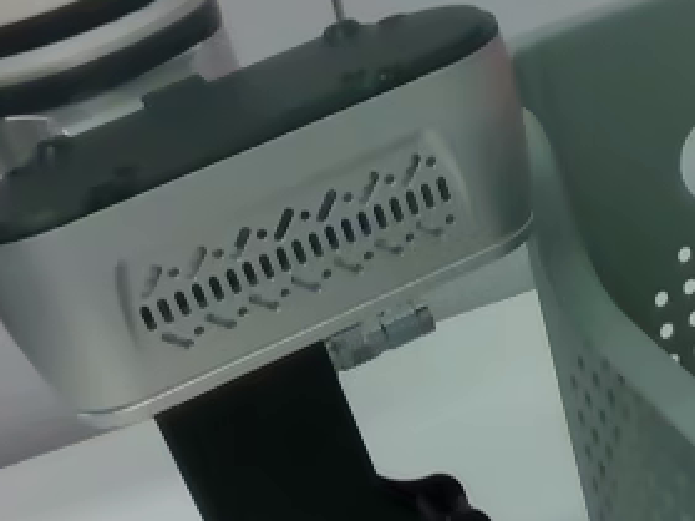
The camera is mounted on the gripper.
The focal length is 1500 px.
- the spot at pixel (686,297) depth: 17.0 inches
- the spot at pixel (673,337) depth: 17.2 inches
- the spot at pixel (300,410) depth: 13.2 inches
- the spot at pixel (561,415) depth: 23.4 inches
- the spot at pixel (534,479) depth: 21.8 inches
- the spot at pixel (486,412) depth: 24.1 inches
